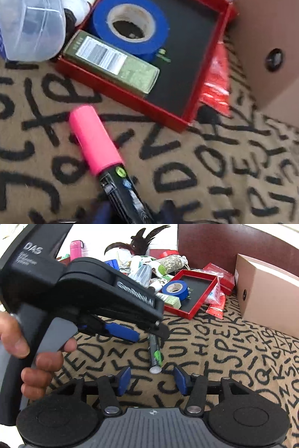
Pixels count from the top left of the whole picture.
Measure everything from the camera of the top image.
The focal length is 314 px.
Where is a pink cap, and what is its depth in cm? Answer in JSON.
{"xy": [107, 162], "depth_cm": 16.5}
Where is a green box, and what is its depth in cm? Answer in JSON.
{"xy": [111, 61], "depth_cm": 20.1}
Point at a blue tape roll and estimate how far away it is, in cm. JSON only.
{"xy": [130, 26], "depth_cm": 22.8}
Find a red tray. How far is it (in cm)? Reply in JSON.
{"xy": [207, 67], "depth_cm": 22.9}
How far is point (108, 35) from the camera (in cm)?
21.0
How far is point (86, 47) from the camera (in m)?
0.20
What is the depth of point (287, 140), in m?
0.30
